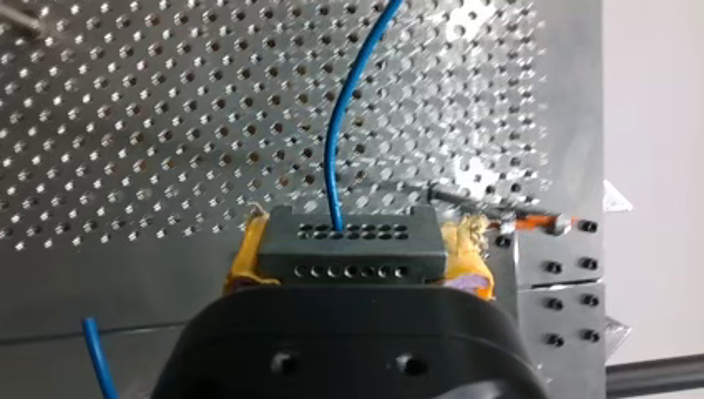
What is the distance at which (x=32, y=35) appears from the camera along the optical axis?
34.5 cm

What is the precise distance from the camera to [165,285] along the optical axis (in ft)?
1.227

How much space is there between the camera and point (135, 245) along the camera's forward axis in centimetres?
36.9

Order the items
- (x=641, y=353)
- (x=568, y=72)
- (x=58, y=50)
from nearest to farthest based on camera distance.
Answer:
(x=58, y=50)
(x=568, y=72)
(x=641, y=353)

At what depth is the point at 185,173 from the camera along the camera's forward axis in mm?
367

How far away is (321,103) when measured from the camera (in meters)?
0.368

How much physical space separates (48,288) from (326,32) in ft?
0.908

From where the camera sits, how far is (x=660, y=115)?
1.318 feet

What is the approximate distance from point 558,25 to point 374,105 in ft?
0.499

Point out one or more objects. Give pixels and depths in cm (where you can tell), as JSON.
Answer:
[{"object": "perforated metal table", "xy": [166, 125], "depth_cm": 36.1}, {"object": "connector", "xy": [347, 248]}]

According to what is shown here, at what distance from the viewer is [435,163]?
382 mm

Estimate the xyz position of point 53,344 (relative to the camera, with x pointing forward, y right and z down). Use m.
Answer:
(0.372, -0.221, 0.104)

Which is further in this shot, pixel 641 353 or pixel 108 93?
pixel 641 353

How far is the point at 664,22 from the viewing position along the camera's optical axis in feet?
1.281

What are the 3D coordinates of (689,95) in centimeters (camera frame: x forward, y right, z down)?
(40.1, 27.4, -8.8)

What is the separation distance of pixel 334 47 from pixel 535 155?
175 mm

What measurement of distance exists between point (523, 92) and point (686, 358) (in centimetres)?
30.1

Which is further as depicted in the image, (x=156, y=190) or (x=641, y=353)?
(x=641, y=353)
